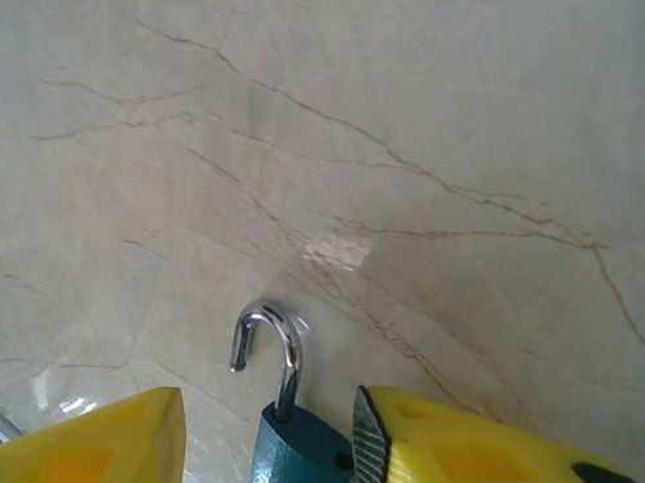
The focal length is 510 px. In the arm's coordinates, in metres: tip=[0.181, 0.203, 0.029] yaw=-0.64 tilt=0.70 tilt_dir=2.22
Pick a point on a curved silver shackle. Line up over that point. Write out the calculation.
Curved silver shackle: at (269, 313)
Spot straight below the gripper: (334, 360)
Offset right in the image ~ -0.017 m
Offset up in the image ~ 0.007 m
Image right, in the arm's axes = (cos(yaw), sin(yaw)) = (cos(-0.64), sin(-0.64)) = (0.802, -0.597)
Image up, in the arm's axes = (-sin(yaw), cos(yaw)) = (0.597, 0.802)
Move = offset right * image right + offset up * image up = -0.017 * (0.802, -0.597) + 0.007 * (0.597, 0.802) = (-0.009, 0.016) m
New position = tip + move = (0.181, 0.203) + (-0.009, 0.016) = (0.172, 0.219) m
Length of the move = sqrt((-0.009)**2 + 0.016**2) = 0.018 m
Lined up before the move (within 0.02 m)? 0.018 < 0.02, so yes
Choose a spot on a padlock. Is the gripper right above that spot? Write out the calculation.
Padlock: at (302, 465)
Spot straight below the gripper: (334, 360)
Offset right in the image ~ -0.002 m
Offset up in the image ~ -0.021 m
Image right, in the arm's axes = (cos(yaw), sin(yaw)) = (cos(-0.64), sin(-0.64)) = (0.802, -0.597)
Image up, in the arm's axes = (-sin(yaw), cos(yaw)) = (0.597, 0.802)
Move = offset right * image right + offset up * image up = -0.002 * (0.802, -0.597) + (-0.021) * (0.597, 0.802) = (-0.014, -0.016) m
New position = tip + move = (0.181, 0.203) + (-0.014, -0.016) = (0.167, 0.187) m
Length of the move = sqrt((-0.014)**2 + (-0.016)**2) = 0.021 m
Lined up (within 0.02 m)? 0.021 >= 0.02, so no
